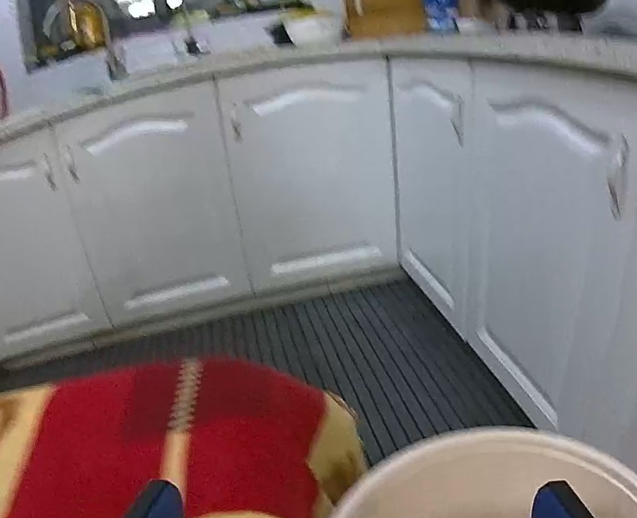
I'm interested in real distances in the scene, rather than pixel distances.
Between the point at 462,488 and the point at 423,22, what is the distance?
1.478 m

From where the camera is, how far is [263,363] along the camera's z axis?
1227 millimetres

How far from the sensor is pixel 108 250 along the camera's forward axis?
1.310 m

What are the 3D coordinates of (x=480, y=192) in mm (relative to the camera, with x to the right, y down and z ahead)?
(322, -144, 928)

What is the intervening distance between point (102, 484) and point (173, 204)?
3.673ft

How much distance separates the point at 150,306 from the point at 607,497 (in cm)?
133.9

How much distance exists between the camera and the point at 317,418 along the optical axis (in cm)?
42.0

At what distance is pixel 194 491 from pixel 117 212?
1.170 m

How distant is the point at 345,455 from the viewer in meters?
0.447

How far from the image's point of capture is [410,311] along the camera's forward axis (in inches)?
53.25

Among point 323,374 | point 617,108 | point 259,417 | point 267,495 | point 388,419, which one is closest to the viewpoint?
point 267,495

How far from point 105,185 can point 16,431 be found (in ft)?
3.415

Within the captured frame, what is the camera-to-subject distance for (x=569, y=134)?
2.035 feet

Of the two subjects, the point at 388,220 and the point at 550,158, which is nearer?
the point at 550,158

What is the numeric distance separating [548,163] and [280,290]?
3.164 feet

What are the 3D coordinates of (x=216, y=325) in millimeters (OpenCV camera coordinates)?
(-311, 197, 1430)

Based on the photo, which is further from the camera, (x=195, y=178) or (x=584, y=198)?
(x=195, y=178)

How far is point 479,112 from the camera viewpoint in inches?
33.88

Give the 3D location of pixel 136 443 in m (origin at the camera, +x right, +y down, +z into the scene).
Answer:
(-0.127, 0.120, 0.292)

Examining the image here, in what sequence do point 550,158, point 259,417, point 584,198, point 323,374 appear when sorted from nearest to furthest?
point 259,417, point 584,198, point 550,158, point 323,374

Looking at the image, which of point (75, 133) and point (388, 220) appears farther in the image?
point (388, 220)

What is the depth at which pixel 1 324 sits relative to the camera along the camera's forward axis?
1.301m

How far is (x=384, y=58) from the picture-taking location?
1263 mm
